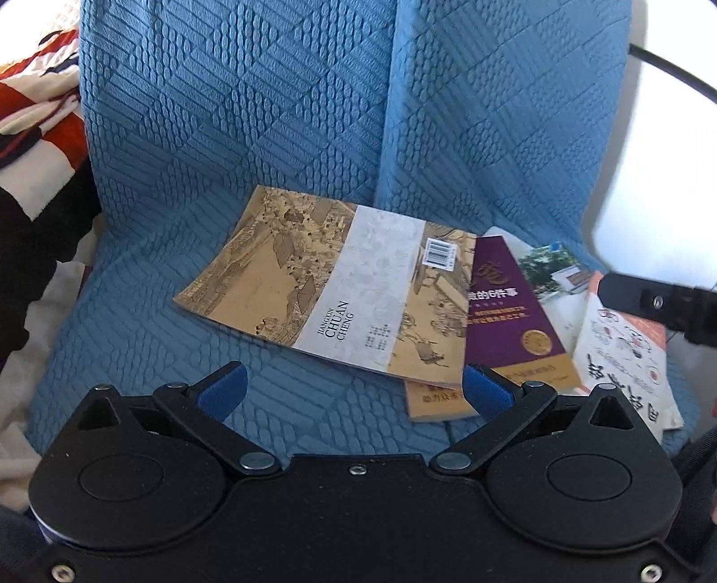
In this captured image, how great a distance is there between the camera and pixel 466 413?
23.4 cm

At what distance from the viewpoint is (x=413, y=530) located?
0.042 m

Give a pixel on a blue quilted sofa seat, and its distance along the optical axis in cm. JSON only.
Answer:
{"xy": [148, 287], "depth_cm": 28.9}

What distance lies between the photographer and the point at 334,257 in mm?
330

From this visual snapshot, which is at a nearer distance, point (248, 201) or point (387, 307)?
point (387, 307)

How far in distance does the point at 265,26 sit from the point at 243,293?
0.266 metres

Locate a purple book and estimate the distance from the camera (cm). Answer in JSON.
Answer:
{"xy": [511, 314], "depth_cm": 29.8}

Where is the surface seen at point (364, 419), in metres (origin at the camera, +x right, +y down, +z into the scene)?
(0.005, 0.098, 0.229)

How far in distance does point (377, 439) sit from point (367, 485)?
0.181 m

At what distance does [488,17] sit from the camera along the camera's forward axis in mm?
240

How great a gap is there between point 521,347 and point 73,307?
450mm

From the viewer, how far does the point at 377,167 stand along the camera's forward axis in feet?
1.159

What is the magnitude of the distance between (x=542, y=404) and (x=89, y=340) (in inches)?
13.41

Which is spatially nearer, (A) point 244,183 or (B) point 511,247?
(A) point 244,183

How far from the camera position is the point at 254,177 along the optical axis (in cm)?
34.5

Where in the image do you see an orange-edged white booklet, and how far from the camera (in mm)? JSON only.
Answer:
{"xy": [623, 350], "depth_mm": 286}

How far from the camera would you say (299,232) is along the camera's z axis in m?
0.346

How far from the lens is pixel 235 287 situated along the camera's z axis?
30.0 centimetres

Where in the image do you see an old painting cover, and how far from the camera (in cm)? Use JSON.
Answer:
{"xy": [327, 283], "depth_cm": 31.2}

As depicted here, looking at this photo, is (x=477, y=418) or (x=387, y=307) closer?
(x=477, y=418)

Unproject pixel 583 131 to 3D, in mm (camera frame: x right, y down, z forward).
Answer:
(306, -206, 342)
